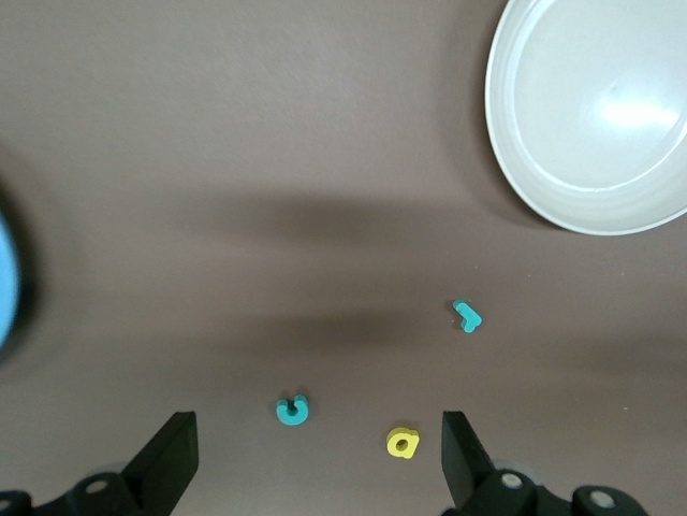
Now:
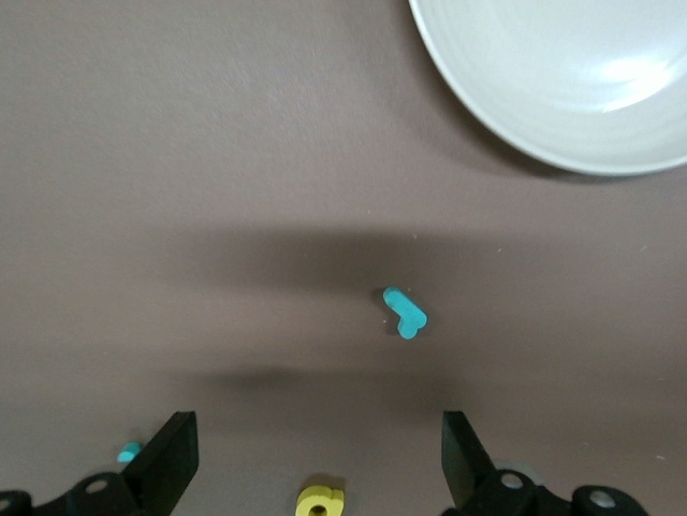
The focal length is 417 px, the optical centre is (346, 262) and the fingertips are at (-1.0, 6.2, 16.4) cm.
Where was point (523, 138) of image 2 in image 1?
[537, 203]
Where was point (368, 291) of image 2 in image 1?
[443, 302]
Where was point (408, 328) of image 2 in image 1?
[469, 325]
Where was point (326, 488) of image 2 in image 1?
[407, 428]
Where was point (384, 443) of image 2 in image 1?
[446, 399]
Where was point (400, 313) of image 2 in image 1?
[464, 316]
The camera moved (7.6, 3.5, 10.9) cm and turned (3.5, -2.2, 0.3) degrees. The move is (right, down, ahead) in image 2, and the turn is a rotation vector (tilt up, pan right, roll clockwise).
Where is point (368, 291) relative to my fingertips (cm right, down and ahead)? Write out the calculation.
Match in image 1: (443, 302)
Lens distortion: small
Corrected for the turn = (443, 302) rotated by (-3.5, 2.2, -0.3) degrees = (461, 328)
Parallax in x = 461 − 368 = 93 px
Pixels from centre = 461 − 346 = 115 px
Depth = (focal length × move right − pixels from centre × move ahead) ÷ parallax = (417 × 7.6 − 115 × 10.9) ÷ 93 = (3169.2 − 1253.5) ÷ 93 = 1915.7 ÷ 93 = 20.6 cm
Right of the camera = (x − centre x) × depth ÷ focal length = (368 − 346) × 20.6 ÷ 417 = 1.1 cm
Down from the camera = (y − centre y) × depth ÷ focal length = (291 − 262) × 20.6 ÷ 417 = 1.4 cm
Offset = (right, down, depth) − fingertips = (1.1, 1.4, 20.6) − (-1.0, 6.2, 16.4) = (2.1, -4.8, 4.2) cm
Between the fingers? no
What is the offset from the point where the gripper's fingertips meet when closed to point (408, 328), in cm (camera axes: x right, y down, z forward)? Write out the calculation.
Match in image 1: (469, 325)
Lens distortion: small
Corrected for the turn = (469, 325) rotated by (-3.5, 2.2, -0.3) degrees = (489, 352)
Parallax in x = 489 − 408 = 81 px
Pixels from centre = 489 − 346 = 143 px
Depth = (focal length × move right − pixels from centre × move ahead) ÷ parallax = (417 × 7.6 − 143 × 10.9) ÷ 81 = (3169.2 − 1558.7) ÷ 81 = 1610.5 ÷ 81 = 19.9 cm
Right of the camera = (x − centre x) × depth ÷ focal length = (408 − 346) × 19.9 ÷ 417 = 3.0 cm
Down from the camera = (y − centre y) × depth ÷ focal length = (328 − 262) × 19.9 ÷ 417 = 3.1 cm
Offset = (right, down, depth) − fingertips = (3.0, 3.1, 19.9) − (-1.0, 6.2, 16.4) = (4.0, -3.1, 3.5) cm
Between the fingers? no
